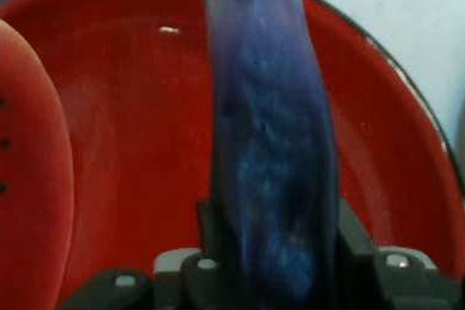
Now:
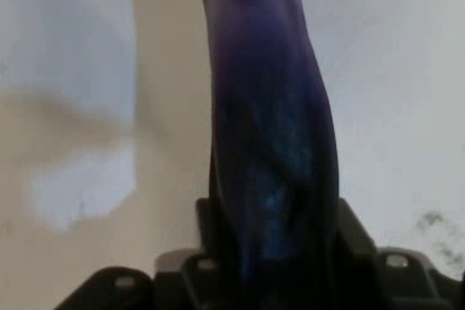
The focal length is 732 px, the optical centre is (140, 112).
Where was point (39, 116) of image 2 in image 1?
out of view
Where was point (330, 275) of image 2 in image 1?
moved
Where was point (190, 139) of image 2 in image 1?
out of view
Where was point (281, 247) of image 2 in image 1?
moved
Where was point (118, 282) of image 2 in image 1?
on the gripper
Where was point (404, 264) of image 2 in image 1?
on the gripper
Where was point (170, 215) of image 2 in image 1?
out of view
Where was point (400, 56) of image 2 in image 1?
out of view
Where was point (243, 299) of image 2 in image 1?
on the gripper
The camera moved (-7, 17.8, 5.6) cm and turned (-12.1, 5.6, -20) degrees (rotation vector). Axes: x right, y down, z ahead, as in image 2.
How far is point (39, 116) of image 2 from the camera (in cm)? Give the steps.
Match in image 1: out of view, so can't triangulate
Estimated depth ≈ 24.3 cm
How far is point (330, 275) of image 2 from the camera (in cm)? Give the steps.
Match in image 1: it moved, so can't triangulate
Estimated depth ≈ 15.0 cm
